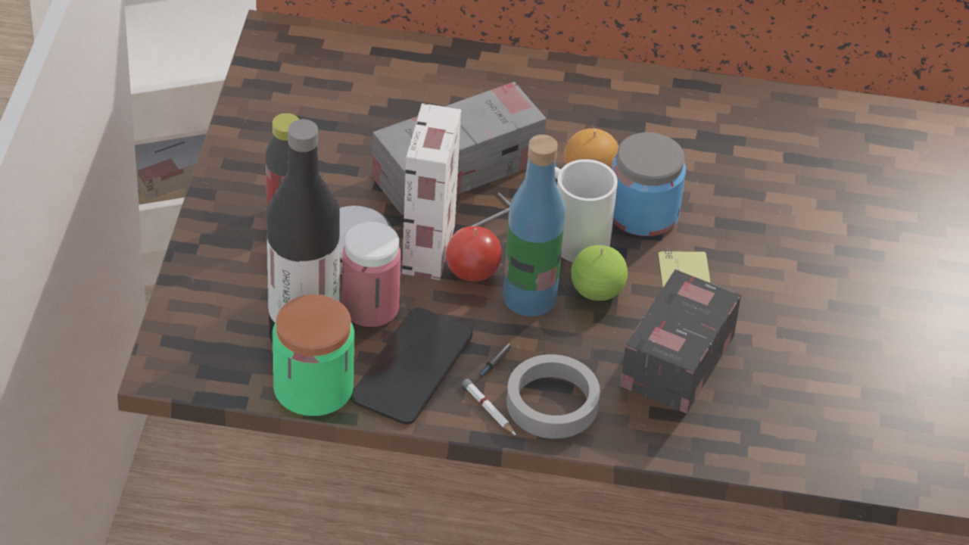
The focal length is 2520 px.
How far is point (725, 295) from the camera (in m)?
2.722
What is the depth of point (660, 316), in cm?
269.5
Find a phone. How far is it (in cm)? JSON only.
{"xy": [412, 365], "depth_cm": 270.8}
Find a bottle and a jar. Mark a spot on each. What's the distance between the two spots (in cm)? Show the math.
Bottle: at (302, 228), depth: about 258.2 cm
Jar: at (648, 184), depth: about 281.2 cm
Difference across the image: about 37.4 cm
Depth difference = 281.2 - 258.2 = 23.0 cm
Straight-line distance = sqrt(difference across the image^2 + depth difference^2) = sqrt(37.4^2 + 23.0^2) = 43.9 cm
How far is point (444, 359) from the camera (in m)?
2.716
